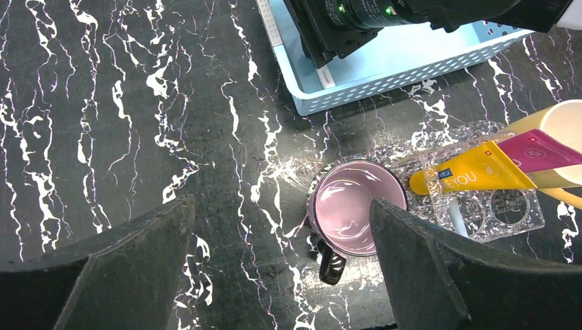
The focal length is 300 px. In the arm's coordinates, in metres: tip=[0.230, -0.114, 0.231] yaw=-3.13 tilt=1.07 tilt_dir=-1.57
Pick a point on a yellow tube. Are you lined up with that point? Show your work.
Yellow tube: at (482, 170)
Going straight down, the gripper lands at: (280, 215)
Error right in the picture: about 0.166 m
Error up in the picture: about 0.033 m
Picture right, in the arm's axes = (cos(yaw), sin(yaw)) = (cos(-3.13), sin(-3.13)) = (-1.000, -0.012)
Picture up, in the arm's axes = (-sin(yaw), cos(yaw)) = (0.012, -1.000)
Move = error right * picture right + error up * picture up = 0.166 * (-1.000, -0.012) + 0.033 * (0.012, -1.000) = (-0.166, -0.035) m
New position = tip + move = (0.230, -0.114) + (-0.166, -0.035) = (0.064, -0.149) m
Distance to move = sqrt((-0.166)^2 + (-0.035)^2) = 0.170 m
Lined up (within 0.02 m)? 0.170 >= 0.02, so no
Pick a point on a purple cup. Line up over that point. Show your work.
Purple cup: at (358, 181)
Going straight down, the gripper lands at: (280, 215)
Error right in the picture: about 0.082 m
Error up in the picture: about 0.034 m
Picture right, in the arm's axes = (cos(yaw), sin(yaw)) = (cos(-3.13), sin(-3.13)) = (-1.000, -0.012)
Picture up, in the arm's axes = (-sin(yaw), cos(yaw)) = (0.012, -1.000)
Move = error right * picture right + error up * picture up = 0.082 * (-1.000, -0.012) + 0.034 * (0.012, -1.000) = (-0.082, -0.035) m
New position = tip + move = (0.230, -0.114) + (-0.082, -0.035) = (0.148, -0.149) m
Distance to move = sqrt((-0.082)^2 + (-0.035)^2) = 0.089 m
Already lined up (within 0.02 m)? 0.089 >= 0.02, so no
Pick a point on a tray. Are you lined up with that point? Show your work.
Tray: at (413, 53)
Going straight down, the gripper lands at: (280, 215)
Error right in the picture: about 0.177 m
Error up in the picture: about 0.213 m
Picture right, in the arm's axes = (cos(yaw), sin(yaw)) = (cos(-3.13), sin(-3.13)) = (-1.000, -0.012)
Picture up, in the arm's axes = (-sin(yaw), cos(yaw)) = (0.012, -1.000)
Move = error right * picture right + error up * picture up = 0.177 * (-1.000, -0.012) + 0.213 * (0.012, -1.000) = (-0.174, -0.215) m
New position = tip + move = (0.230, -0.114) + (-0.174, -0.215) = (0.056, -0.329) m
Distance to move = sqrt((-0.174)^2 + (-0.215)^2) = 0.277 m
Lined up (within 0.02 m)? 0.277 >= 0.02, so no
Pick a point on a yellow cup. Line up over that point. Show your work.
Yellow cup: at (556, 120)
Going straight down, the gripper lands at: (280, 215)
Error right in the picture: about 0.259 m
Error up in the picture: about 0.084 m
Picture right, in the arm's axes = (cos(yaw), sin(yaw)) = (cos(-3.13), sin(-3.13)) = (-1.000, -0.012)
Picture up, in the arm's axes = (-sin(yaw), cos(yaw)) = (0.012, -1.000)
Move = error right * picture right + error up * picture up = 0.259 * (-1.000, -0.012) + 0.084 * (0.012, -1.000) = (-0.258, -0.087) m
New position = tip + move = (0.230, -0.114) + (-0.258, -0.087) = (-0.028, -0.201) m
Distance to move = sqrt((-0.258)^2 + (-0.087)^2) = 0.272 m
Already lined up (within 0.02 m)? 0.272 >= 0.02, so no
